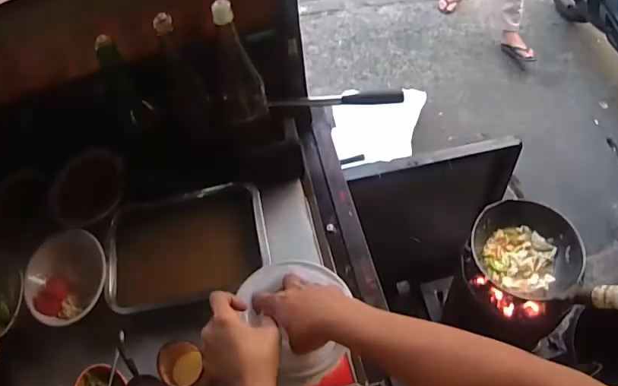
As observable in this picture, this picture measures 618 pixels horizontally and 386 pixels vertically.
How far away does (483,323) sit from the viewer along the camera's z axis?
87.0 centimetres

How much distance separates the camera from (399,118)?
1.807 meters

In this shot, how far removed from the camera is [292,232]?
27.48 inches

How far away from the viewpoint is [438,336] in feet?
1.204

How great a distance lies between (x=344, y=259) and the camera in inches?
26.06

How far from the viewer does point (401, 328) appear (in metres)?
0.392

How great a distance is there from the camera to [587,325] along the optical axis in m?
2.081

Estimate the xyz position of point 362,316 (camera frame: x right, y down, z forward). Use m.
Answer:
(0.047, 0.116, 0.427)

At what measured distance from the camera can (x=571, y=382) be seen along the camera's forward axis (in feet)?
0.921

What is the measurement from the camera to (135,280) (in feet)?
2.092
